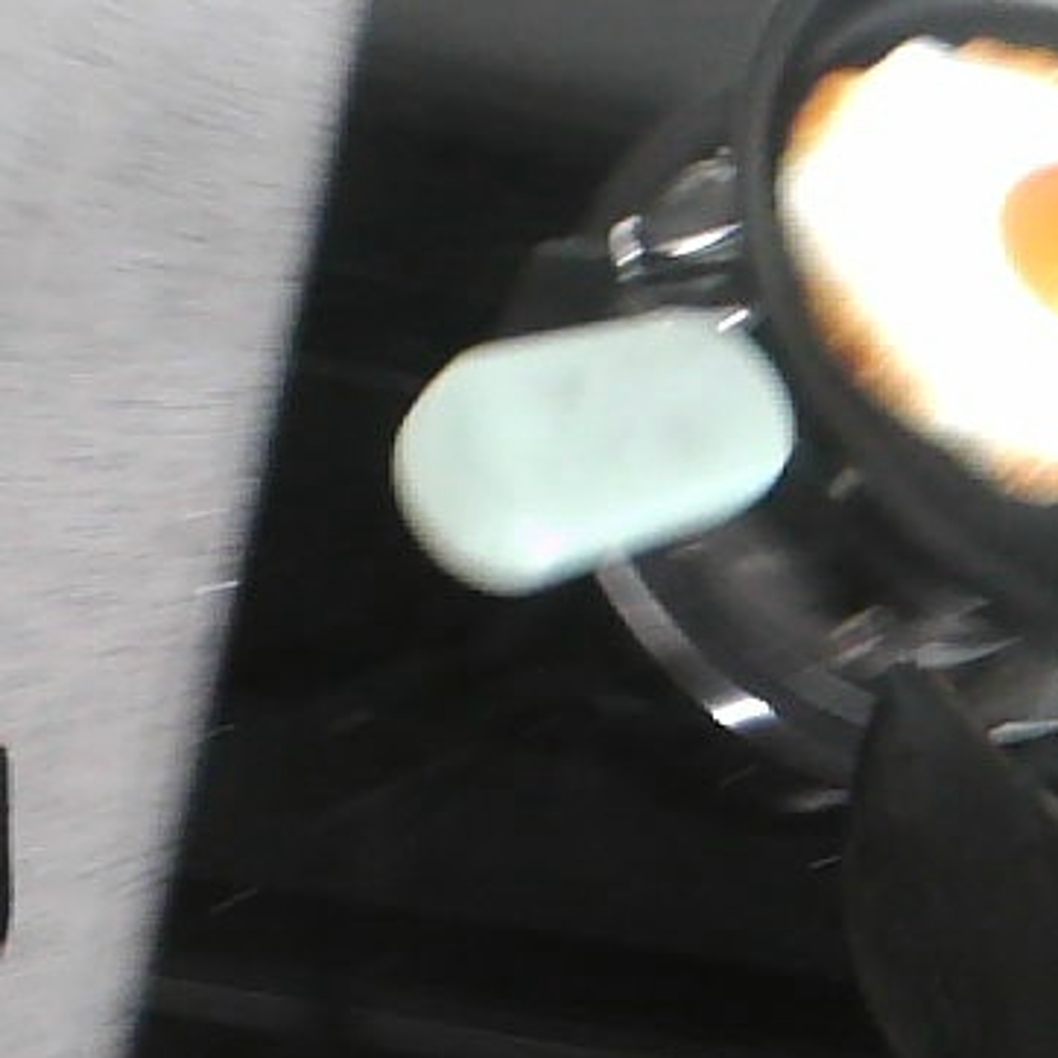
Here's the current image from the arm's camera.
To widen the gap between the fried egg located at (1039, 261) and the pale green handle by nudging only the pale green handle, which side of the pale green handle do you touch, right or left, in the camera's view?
right
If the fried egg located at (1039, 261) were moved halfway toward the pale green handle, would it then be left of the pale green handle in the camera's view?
no
